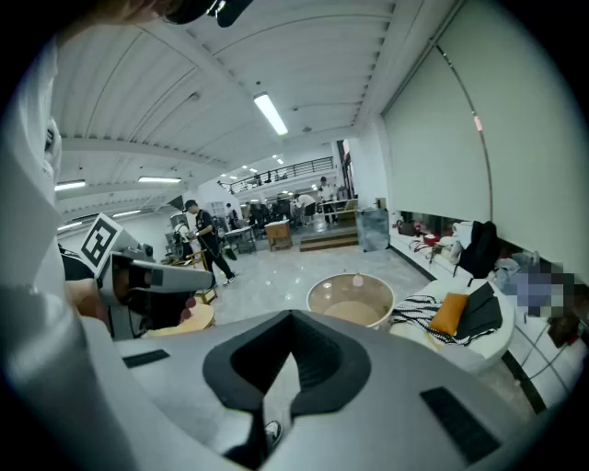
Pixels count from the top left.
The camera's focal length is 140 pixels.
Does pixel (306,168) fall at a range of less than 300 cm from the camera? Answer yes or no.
no
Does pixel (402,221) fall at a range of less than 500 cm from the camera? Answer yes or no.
yes
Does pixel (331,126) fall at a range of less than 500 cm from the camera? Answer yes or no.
yes
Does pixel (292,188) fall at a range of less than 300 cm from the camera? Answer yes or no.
no
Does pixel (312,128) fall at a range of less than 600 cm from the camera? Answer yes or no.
yes
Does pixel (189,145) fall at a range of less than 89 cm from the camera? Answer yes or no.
no
